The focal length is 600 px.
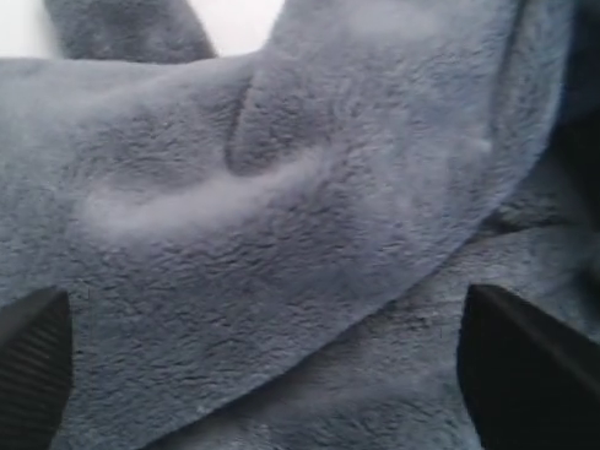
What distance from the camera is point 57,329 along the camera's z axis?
10.9cm

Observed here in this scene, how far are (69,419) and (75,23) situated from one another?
13.6cm

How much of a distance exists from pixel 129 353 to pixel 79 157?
55 millimetres

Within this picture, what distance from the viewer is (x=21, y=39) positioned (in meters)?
0.226

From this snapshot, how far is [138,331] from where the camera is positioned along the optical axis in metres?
0.153

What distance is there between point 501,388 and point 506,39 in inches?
4.00

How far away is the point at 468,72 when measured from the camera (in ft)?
0.545

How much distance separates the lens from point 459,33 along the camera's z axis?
0.166 metres

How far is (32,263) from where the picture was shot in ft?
0.513

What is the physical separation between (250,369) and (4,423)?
76 millimetres

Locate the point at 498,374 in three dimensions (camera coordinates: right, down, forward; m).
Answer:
(0.034, 0.026, 0.109)

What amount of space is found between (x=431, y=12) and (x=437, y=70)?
18 millimetres

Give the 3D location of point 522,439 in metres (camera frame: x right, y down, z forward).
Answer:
(0.035, 0.034, 0.102)

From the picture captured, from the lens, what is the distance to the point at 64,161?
162mm

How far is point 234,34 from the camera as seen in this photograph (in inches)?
9.14

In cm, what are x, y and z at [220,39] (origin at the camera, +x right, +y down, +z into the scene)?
(-3.1, -7.3, 23.2)

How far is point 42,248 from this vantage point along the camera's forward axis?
156mm

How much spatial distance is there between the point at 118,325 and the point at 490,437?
0.089m
